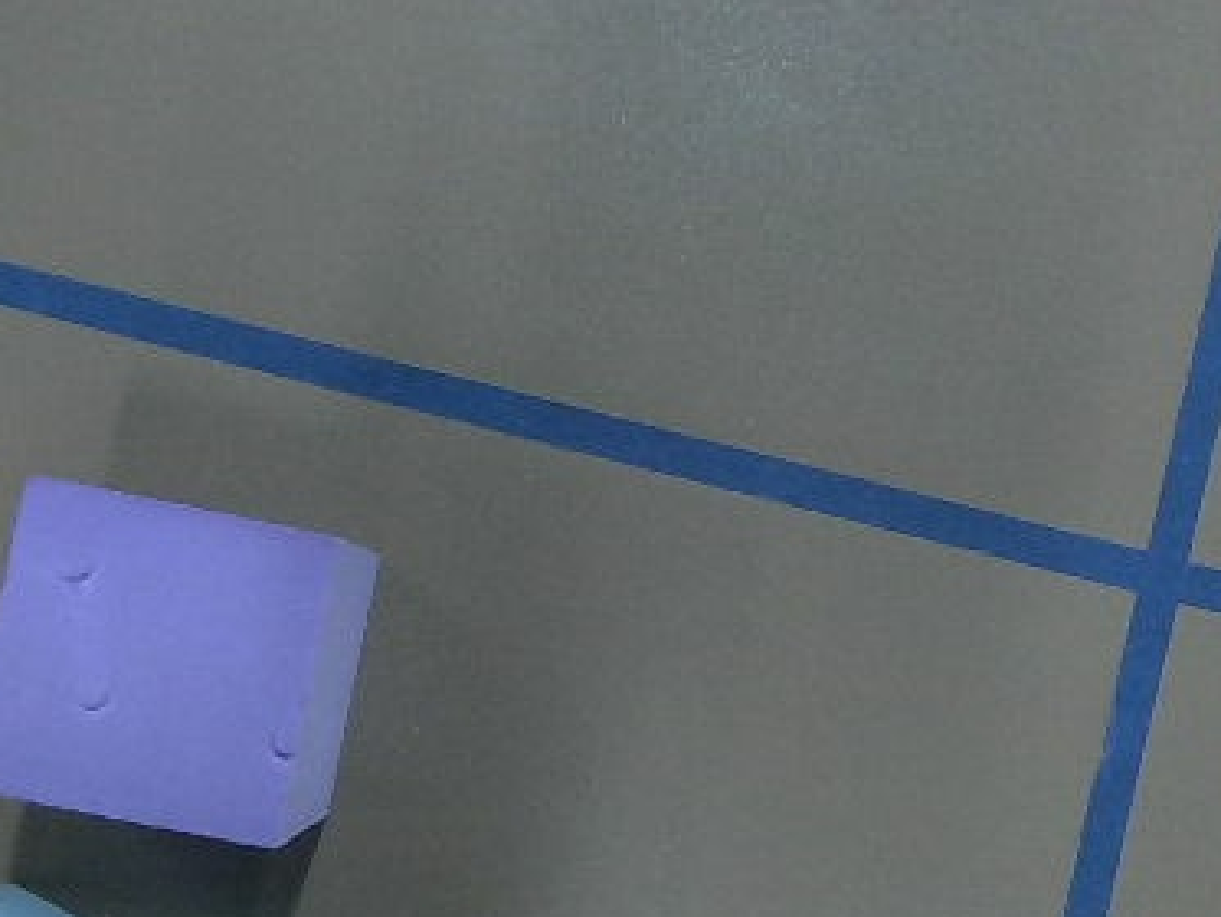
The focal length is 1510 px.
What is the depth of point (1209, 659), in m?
0.355
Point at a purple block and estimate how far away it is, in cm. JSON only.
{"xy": [175, 643], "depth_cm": 28.6}
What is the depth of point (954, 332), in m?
0.358
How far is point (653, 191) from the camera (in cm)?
35.7
